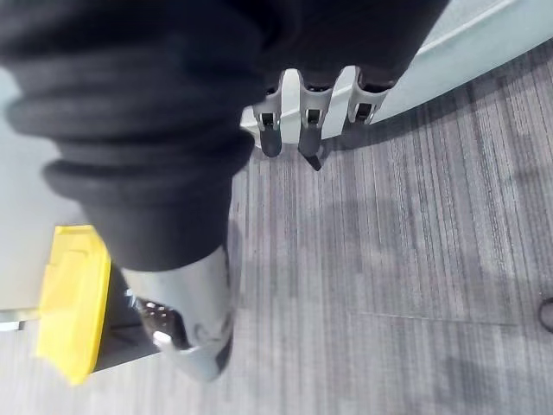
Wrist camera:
Do you think the point at [479, 129] or the point at [269, 328] is closer to the camera?
(A) the point at [479, 129]
(B) the point at [269, 328]
(A) the point at [479, 129]
please estimate depth for the point at [323, 391]
(A) 60 centimetres
(B) 28 centimetres
(C) 130 centimetres
(A) 60 centimetres
Relative to the camera, is the point at [117, 290] farther off than the point at [311, 283]?
(A) No
(B) Yes
(A) No
Please compute the straight-line distance between the point at [117, 290] and the point at [402, 289].
(A) 43 centimetres
(B) 60 centimetres
(B) 60 centimetres
i need the depth for the point at [402, 289]
(A) 84 centimetres
(B) 55 centimetres
(B) 55 centimetres
please estimate depth for the point at [402, 159]
(A) 61 centimetres
(B) 35 centimetres
(A) 61 centimetres
